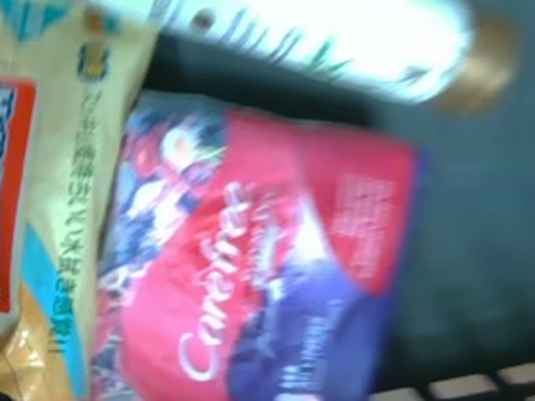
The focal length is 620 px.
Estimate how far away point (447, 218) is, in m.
0.31
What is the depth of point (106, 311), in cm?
22.8
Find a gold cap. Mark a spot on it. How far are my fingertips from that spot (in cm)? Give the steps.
Where the fingertips would meet: pixel (235, 359), depth ≈ 9.5 cm
Gold cap: pixel (477, 86), depth ≈ 25.4 cm
Forward = object depth - fingertip depth = 25.4 - 9.5 = 15.9 cm
Right of the fingertips ≈ 9.9 cm
Down from the fingertips ≈ -5.7 cm
Total distance = √(forward² + right² + down²) = √(15.9² + 9.9² + (-5.7)²) = 19.6 cm
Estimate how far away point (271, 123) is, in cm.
23.7
